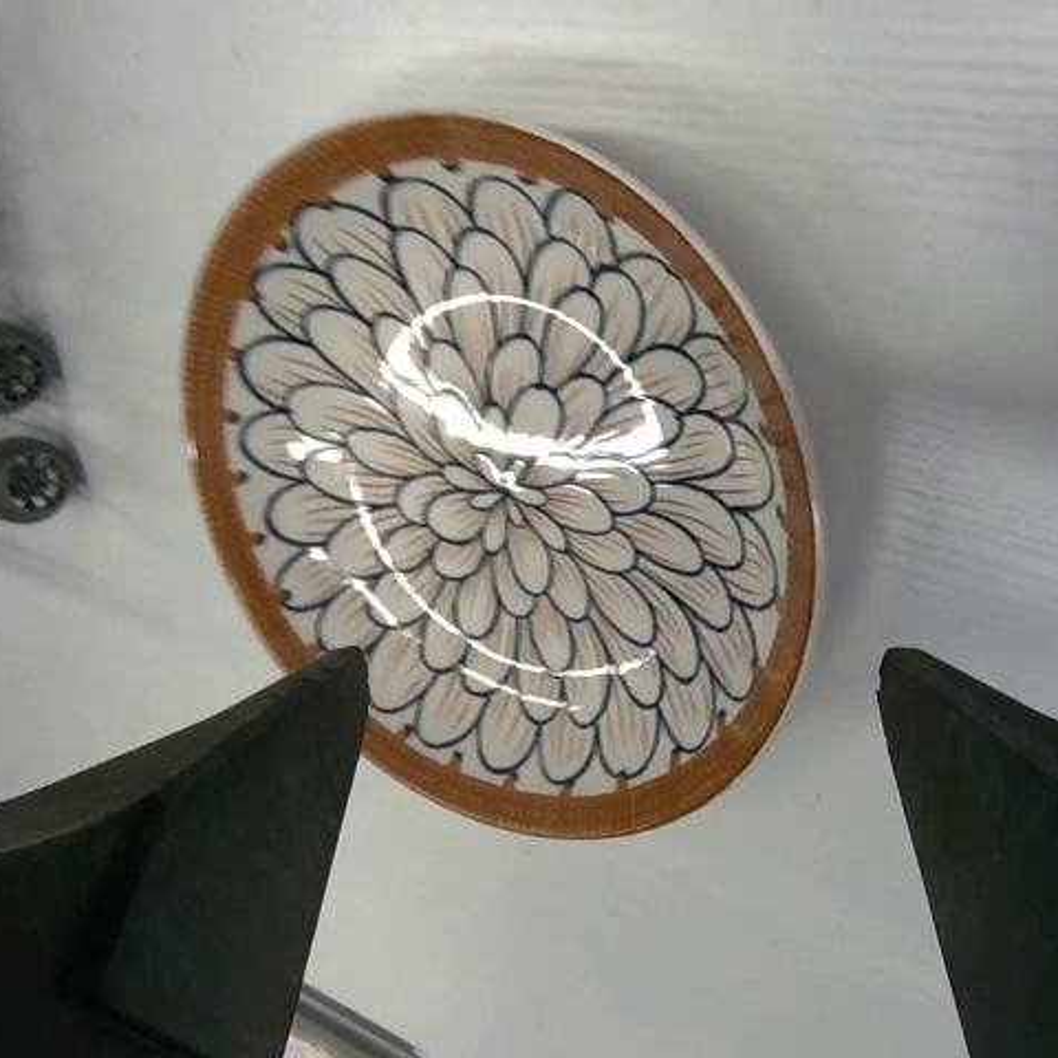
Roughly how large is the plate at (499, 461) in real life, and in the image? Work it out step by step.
Physical span ≈ 19.7 cm
Opposite edges: (412, 115), (592, 836)
Span in pixels = sqrt((592 - 412)^2 + (836 - 115)^2) = 743 px
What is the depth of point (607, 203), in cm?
19.3
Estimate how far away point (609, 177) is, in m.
0.184
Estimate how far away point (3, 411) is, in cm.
33.4
